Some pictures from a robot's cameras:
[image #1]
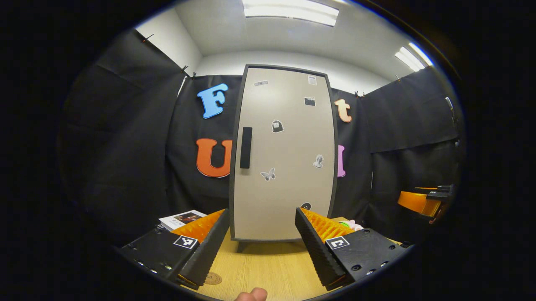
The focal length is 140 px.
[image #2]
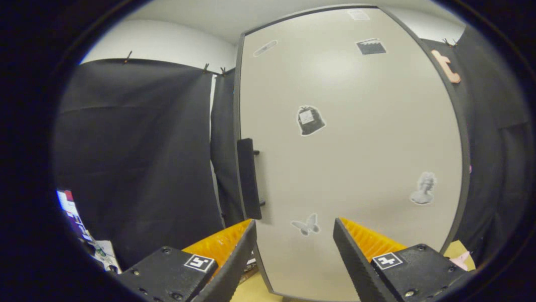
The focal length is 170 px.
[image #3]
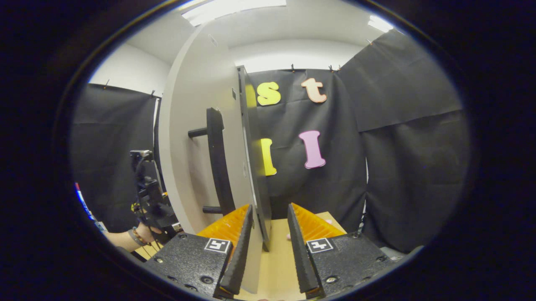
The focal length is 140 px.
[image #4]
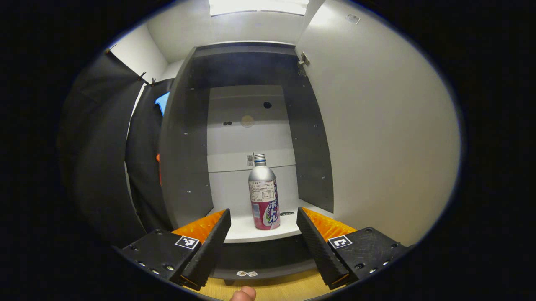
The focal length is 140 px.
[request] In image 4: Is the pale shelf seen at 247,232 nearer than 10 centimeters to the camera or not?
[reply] no
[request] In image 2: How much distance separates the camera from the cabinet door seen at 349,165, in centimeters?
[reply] 20.2 centimeters
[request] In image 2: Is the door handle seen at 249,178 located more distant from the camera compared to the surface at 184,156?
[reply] no
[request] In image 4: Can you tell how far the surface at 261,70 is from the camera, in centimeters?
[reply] 42.4 centimeters
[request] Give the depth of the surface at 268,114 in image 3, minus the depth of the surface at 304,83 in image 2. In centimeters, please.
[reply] 20.3 centimeters
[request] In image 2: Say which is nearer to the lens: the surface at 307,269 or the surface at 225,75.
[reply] the surface at 307,269
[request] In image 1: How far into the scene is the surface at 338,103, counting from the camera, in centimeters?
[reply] 94.9 centimeters
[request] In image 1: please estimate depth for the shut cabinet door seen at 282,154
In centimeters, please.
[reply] 42.4 centimeters
